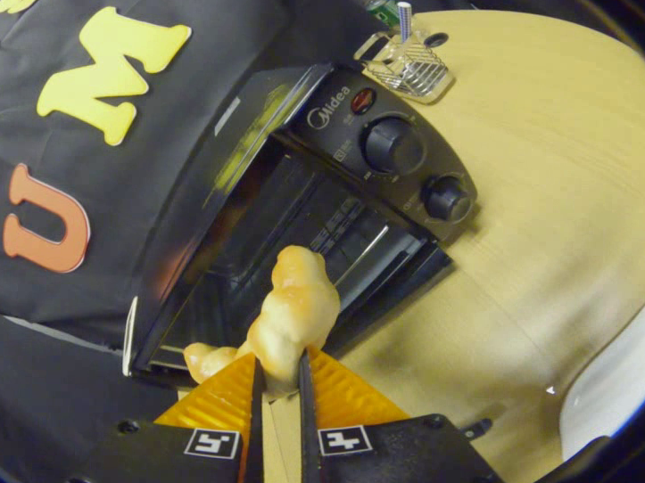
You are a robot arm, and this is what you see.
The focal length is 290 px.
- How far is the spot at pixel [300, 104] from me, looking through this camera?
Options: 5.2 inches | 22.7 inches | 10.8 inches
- 5.2 inches
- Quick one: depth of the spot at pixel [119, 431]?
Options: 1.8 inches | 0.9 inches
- 1.8 inches
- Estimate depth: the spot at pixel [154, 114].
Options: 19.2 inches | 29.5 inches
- 19.2 inches
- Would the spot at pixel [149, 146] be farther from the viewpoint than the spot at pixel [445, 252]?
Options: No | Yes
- Yes
